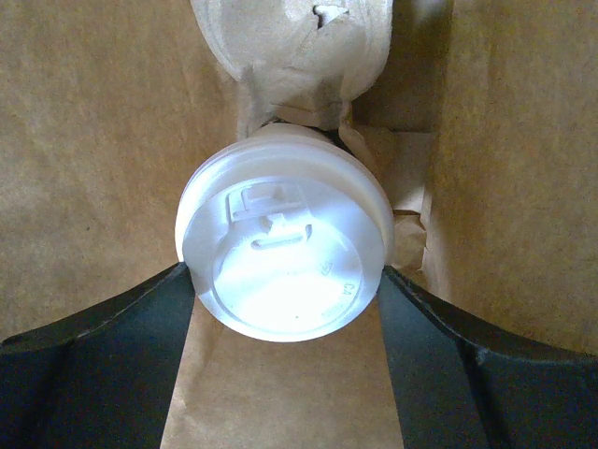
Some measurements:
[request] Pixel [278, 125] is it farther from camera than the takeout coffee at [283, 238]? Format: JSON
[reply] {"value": true}
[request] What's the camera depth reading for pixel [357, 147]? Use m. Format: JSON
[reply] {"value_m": 0.193}
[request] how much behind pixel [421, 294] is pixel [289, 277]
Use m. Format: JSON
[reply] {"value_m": 0.029}
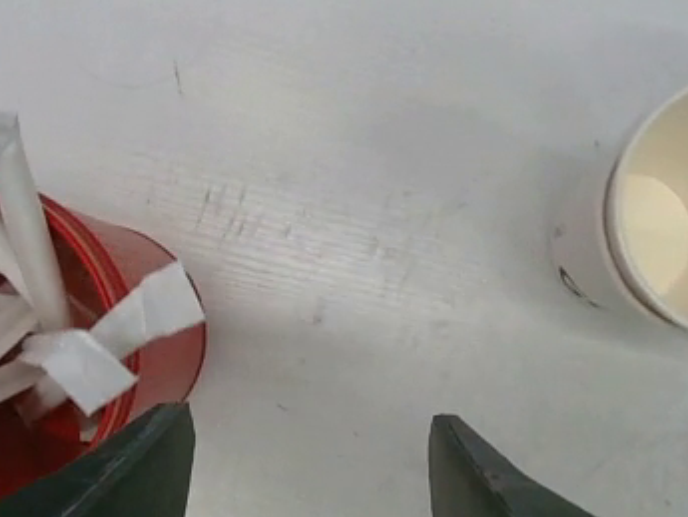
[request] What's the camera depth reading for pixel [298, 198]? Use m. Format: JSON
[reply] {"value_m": 0.383}
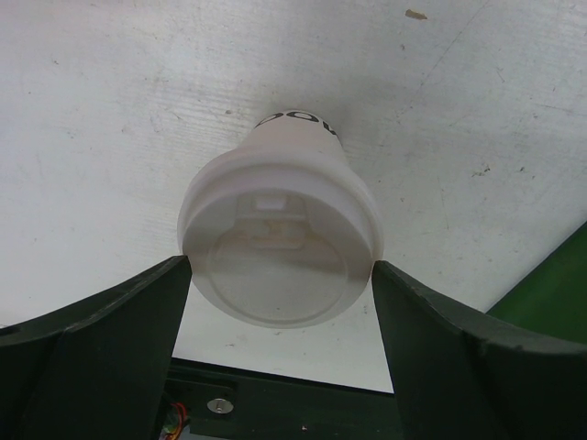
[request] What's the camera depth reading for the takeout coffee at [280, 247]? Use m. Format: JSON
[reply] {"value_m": 0.145}
